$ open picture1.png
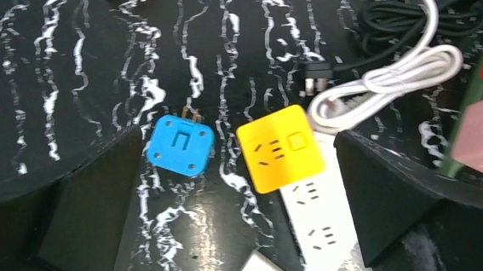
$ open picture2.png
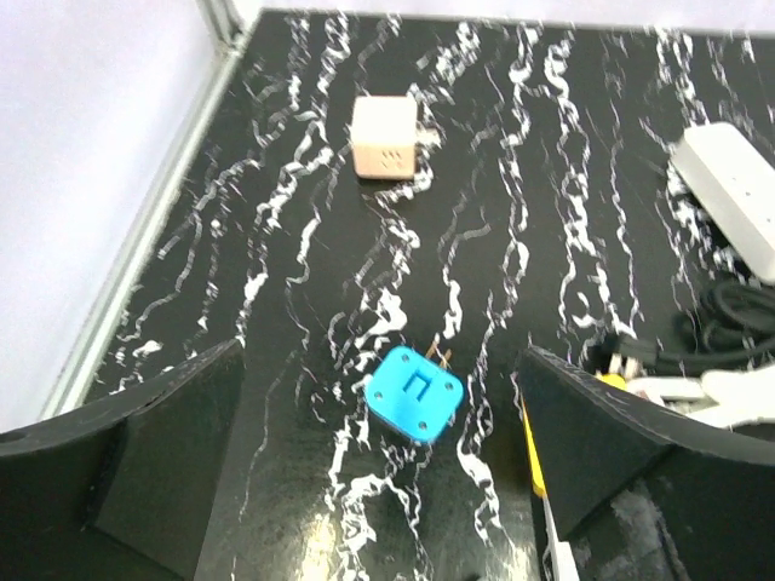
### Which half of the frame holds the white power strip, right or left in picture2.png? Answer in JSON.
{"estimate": "right"}

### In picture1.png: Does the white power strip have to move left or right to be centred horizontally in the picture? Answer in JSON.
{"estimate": "left"}

